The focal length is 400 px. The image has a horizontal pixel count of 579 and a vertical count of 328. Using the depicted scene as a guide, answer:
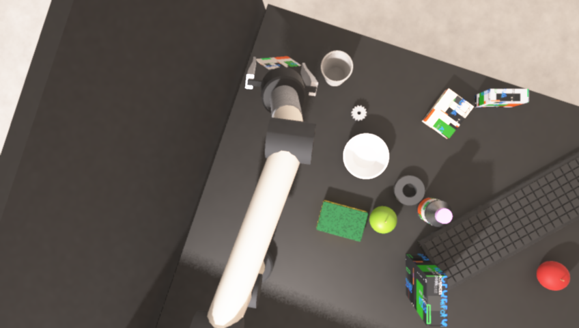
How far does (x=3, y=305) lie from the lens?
41.7 cm

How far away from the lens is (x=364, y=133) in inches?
36.95

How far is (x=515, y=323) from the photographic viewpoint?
918 mm

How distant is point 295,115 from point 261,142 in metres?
0.33

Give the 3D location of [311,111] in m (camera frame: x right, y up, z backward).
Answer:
(0.050, 0.123, -0.947)

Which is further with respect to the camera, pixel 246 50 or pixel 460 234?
pixel 246 50

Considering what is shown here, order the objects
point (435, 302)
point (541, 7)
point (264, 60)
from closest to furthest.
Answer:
1. point (435, 302)
2. point (264, 60)
3. point (541, 7)

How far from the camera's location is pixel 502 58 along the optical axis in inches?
60.80

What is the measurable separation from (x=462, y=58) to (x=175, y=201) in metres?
1.24

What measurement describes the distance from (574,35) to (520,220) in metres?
1.04

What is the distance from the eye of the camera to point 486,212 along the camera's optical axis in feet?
2.97

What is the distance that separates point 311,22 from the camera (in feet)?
3.10

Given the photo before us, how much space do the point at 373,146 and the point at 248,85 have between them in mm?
335

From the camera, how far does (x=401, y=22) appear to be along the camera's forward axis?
1.57 meters

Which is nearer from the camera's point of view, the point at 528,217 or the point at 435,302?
the point at 435,302

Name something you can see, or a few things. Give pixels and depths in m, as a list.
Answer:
- cup (336, 67): 0.938 m
- sponge (342, 221): 0.914 m
- box (447, 113): 0.899 m
- card (277, 62): 0.865 m

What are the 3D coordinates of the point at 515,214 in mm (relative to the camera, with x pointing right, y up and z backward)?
(503, -113, -900)

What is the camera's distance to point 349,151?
92.9 centimetres
